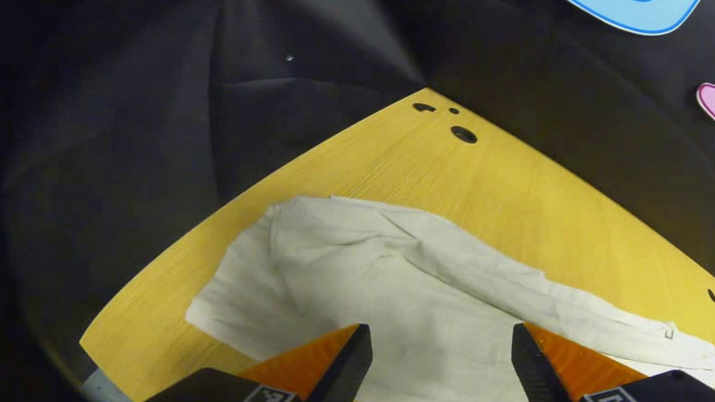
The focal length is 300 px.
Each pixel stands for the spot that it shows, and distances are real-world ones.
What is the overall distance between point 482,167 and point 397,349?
33.7cm

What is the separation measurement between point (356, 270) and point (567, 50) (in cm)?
50.3

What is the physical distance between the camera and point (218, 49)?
0.463 m

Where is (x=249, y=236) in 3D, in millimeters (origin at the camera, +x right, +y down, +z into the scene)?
(-85, 30, 219)

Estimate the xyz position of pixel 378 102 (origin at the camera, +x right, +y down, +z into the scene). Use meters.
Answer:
(0.039, -0.255, 0.650)

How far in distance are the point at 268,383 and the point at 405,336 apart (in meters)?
0.130

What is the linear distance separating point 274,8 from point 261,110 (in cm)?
23.9

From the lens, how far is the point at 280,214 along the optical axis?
0.785 ft

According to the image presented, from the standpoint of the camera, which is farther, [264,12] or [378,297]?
[264,12]

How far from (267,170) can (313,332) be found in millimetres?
550

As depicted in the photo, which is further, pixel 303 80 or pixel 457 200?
pixel 303 80

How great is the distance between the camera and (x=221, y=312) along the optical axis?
0.571ft

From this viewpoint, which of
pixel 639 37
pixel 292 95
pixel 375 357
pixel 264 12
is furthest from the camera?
pixel 292 95

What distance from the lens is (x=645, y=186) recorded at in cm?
39.8

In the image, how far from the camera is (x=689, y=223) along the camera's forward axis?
360mm

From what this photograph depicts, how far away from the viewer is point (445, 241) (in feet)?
0.886

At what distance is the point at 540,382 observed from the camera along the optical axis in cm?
7.4

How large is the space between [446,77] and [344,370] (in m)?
0.605

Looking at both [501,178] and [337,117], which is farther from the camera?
[337,117]

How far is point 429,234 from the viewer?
0.889 feet

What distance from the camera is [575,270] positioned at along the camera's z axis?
0.972 ft

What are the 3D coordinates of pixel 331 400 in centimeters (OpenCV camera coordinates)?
(-1.5, 7.5, 8.0)

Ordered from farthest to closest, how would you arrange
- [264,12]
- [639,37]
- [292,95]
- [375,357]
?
[292,95] → [264,12] → [639,37] → [375,357]
